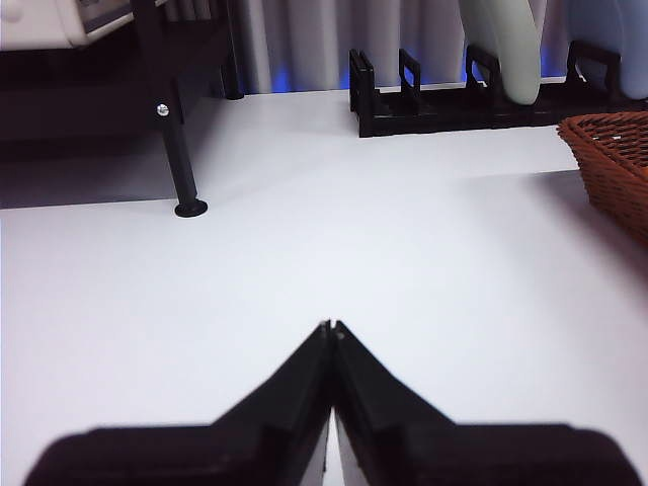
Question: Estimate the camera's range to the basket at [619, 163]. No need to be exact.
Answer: Depth: 13 inches.

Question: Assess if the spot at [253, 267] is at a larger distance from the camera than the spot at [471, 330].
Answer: Yep.

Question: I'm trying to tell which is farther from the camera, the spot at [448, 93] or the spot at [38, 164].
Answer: The farther one is the spot at [448, 93].

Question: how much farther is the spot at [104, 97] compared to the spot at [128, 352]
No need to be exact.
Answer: Just about 3 inches.

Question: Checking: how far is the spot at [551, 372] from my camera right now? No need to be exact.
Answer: Approximately 10 inches.

